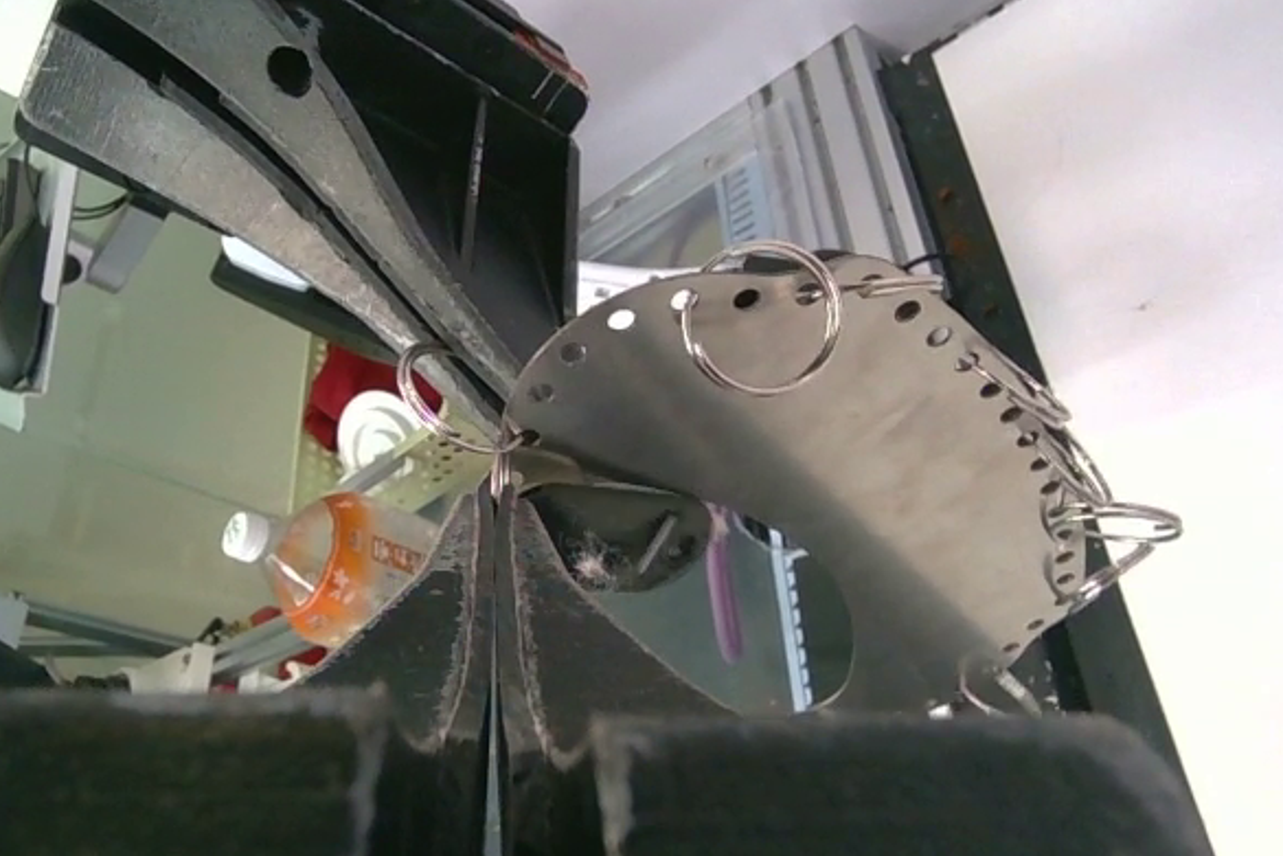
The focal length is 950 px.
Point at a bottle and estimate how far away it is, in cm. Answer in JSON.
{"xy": [338, 556], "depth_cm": 61.4}
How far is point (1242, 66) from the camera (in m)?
0.45
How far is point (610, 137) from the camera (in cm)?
74.3
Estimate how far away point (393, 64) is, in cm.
18.4
